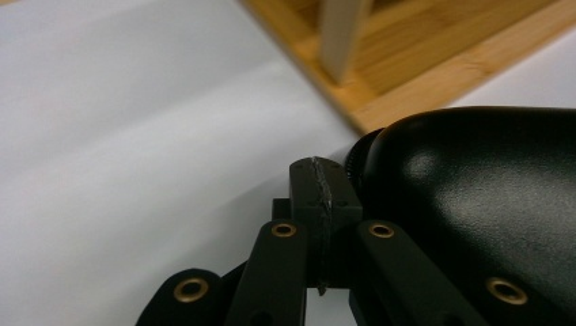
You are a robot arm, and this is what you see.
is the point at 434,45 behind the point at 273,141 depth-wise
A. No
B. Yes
B

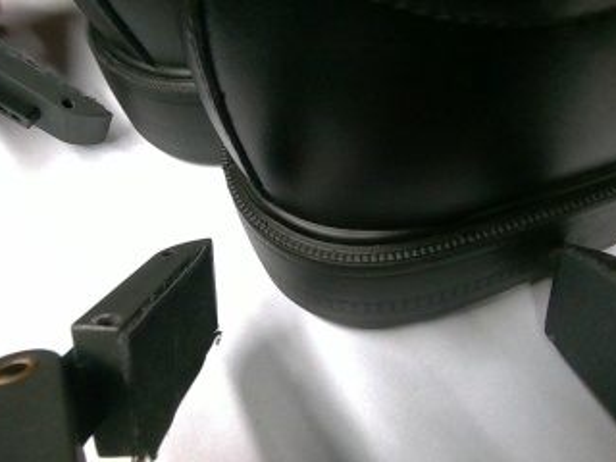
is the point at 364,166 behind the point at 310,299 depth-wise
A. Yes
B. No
B

